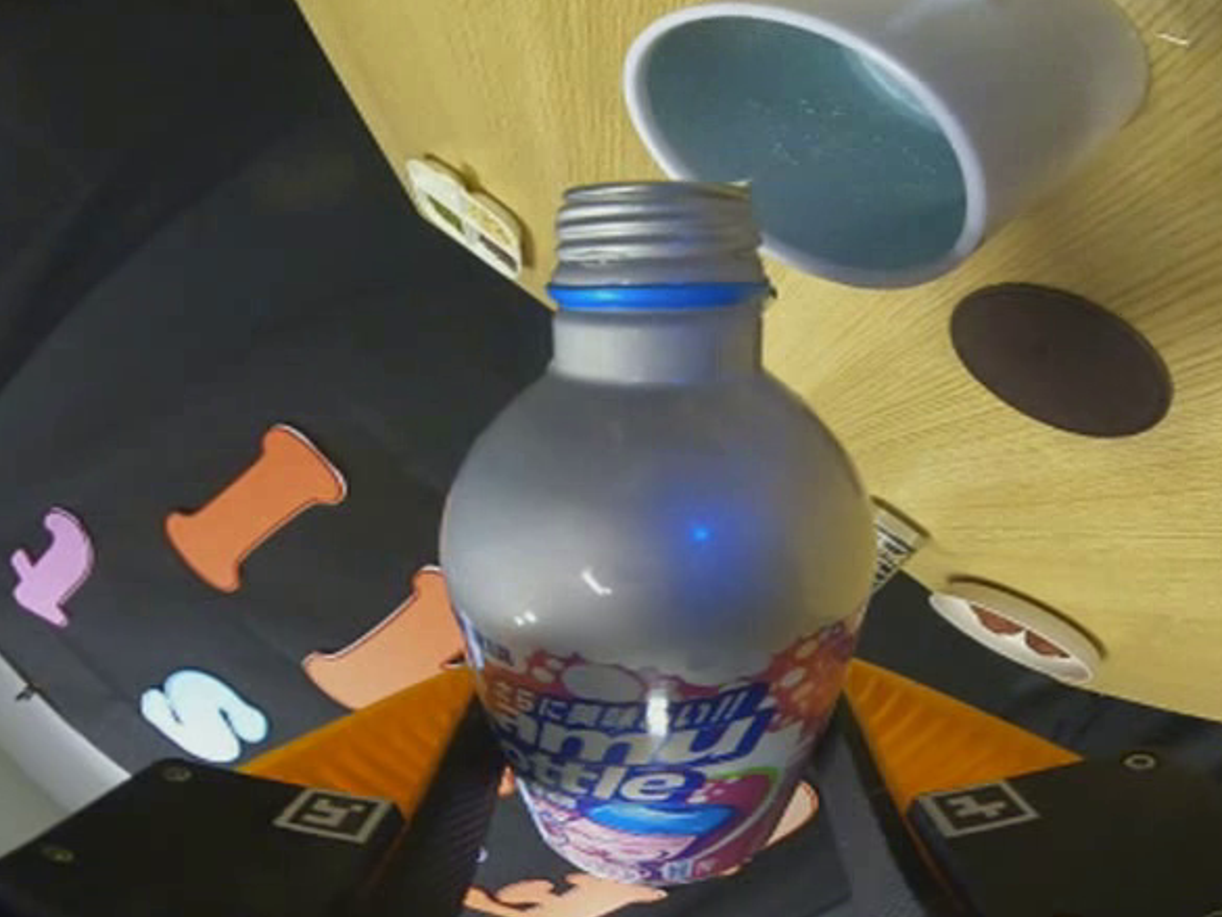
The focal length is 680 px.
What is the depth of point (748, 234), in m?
0.086
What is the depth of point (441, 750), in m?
0.098
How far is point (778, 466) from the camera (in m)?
0.086
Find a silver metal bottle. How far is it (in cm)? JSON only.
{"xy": [661, 552], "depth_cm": 8.0}
